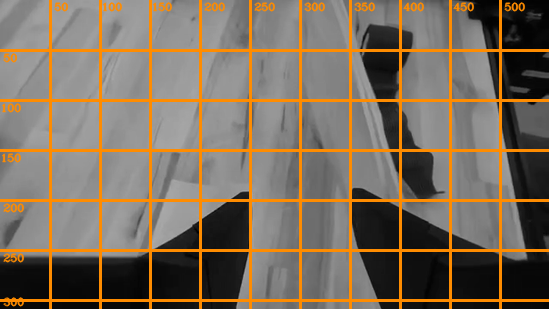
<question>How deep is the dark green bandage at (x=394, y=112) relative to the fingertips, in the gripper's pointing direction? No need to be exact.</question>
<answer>9 inches</answer>
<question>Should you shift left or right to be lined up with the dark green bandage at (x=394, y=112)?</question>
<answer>right</answer>
